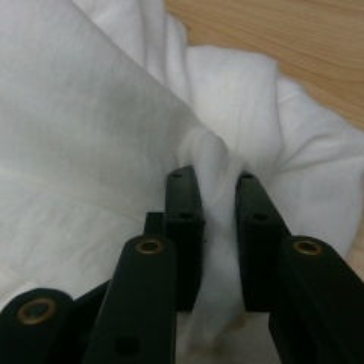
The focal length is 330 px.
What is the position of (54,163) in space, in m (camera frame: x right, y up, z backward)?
(-0.043, 0.006, -0.109)

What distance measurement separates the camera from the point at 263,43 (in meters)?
0.167

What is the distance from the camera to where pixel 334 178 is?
101 millimetres

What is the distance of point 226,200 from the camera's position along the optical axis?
93 millimetres

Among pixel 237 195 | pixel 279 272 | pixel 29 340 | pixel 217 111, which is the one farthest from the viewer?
pixel 217 111

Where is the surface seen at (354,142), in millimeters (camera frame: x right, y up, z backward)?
(57, 13, -110)

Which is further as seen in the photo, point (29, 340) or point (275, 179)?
point (275, 179)

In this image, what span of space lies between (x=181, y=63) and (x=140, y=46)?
1.9 centimetres

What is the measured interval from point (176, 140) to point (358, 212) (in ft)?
0.203

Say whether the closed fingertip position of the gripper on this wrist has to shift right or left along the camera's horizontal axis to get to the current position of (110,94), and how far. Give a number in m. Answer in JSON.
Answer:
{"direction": "left", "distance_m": 0.031}

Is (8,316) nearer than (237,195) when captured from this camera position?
Yes

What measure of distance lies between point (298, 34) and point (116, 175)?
126mm

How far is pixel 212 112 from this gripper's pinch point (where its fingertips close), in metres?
0.035

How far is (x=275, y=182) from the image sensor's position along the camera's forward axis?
0.338 ft

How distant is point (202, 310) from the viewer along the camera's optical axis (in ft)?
0.266

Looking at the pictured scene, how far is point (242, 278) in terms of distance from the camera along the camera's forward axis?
0.266 feet

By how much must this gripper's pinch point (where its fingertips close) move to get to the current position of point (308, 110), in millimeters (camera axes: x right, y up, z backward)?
(39, 33, -8)

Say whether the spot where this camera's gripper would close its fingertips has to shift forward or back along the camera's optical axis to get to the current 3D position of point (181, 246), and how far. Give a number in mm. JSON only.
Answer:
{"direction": "back", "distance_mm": 36}

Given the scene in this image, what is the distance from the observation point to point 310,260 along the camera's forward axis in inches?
2.59

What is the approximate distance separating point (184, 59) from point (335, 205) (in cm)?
9.0

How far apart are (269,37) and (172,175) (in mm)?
110

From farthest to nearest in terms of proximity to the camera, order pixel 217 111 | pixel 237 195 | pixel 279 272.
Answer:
pixel 217 111
pixel 237 195
pixel 279 272

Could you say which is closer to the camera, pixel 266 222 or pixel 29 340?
pixel 29 340

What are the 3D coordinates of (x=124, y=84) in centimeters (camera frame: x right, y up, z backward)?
(-2.0, 3.4, -11.4)

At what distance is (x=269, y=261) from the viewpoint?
0.076 metres

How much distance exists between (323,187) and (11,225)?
0.094m

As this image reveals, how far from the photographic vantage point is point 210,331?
0.081 meters
